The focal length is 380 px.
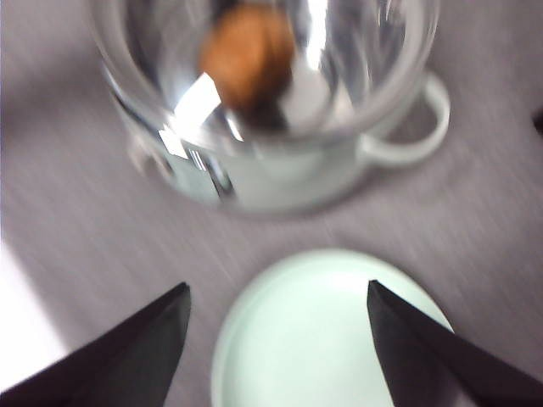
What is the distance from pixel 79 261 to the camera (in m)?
0.345

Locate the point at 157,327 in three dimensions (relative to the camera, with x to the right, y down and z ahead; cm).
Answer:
(-3.0, 3.1, 9.5)

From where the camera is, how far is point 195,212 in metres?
0.362

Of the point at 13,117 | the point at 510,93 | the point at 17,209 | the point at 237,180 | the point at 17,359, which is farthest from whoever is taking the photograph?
the point at 510,93

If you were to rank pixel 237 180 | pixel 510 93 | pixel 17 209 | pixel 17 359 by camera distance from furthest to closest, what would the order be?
pixel 510 93 → pixel 17 209 → pixel 17 359 → pixel 237 180

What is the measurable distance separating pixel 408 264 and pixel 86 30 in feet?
1.366

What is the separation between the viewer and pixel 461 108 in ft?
1.343

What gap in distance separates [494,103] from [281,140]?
0.295m

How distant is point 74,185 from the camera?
367 mm

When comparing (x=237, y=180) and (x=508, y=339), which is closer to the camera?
(x=237, y=180)

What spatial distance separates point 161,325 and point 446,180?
349 mm

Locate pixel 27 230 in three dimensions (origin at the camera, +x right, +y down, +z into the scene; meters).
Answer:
(-0.230, 0.025, 0.353)

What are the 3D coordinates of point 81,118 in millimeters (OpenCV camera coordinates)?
(-200, -85, 389)

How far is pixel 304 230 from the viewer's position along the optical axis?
0.360 meters

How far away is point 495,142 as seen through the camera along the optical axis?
0.397 meters

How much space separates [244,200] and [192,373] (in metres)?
0.150

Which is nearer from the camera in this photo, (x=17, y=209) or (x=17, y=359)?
(x=17, y=359)

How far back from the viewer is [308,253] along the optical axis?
0.352 metres

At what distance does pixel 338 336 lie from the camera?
327 millimetres

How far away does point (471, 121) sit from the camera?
0.405m

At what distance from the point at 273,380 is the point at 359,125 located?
0.213 metres

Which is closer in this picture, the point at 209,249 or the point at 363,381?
the point at 363,381

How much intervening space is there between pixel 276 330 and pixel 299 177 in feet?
0.448
